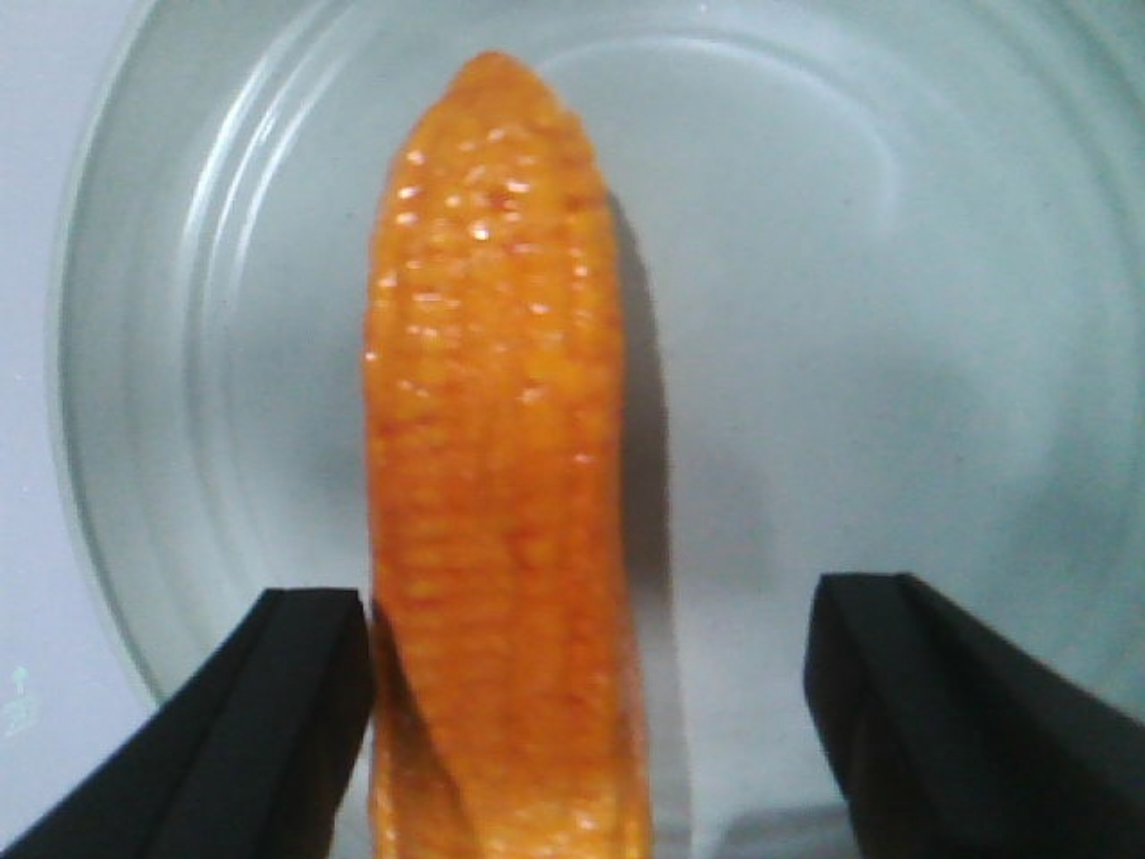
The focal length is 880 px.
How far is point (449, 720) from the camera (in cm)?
12.2
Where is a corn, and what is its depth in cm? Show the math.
Position in the image: (510, 716)
Endpoints: (369, 459), (618, 454)
Size in the image = √((618 − 369)² + (459 − 454)²) = 249 px
Physical size ≈ 3.5 cm
Distance = focal length × physical size ÷ size in the image = 880 × 3.5 ÷ 249 = 12.4 cm
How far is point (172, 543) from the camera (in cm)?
16.4
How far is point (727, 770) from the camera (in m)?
0.150
